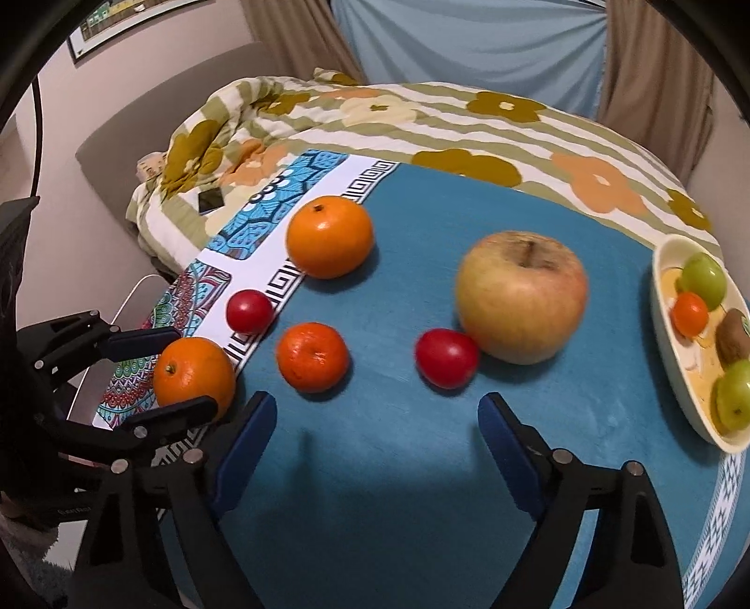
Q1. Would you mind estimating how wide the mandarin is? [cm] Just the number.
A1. 3.8

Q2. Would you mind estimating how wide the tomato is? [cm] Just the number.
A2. 3.5

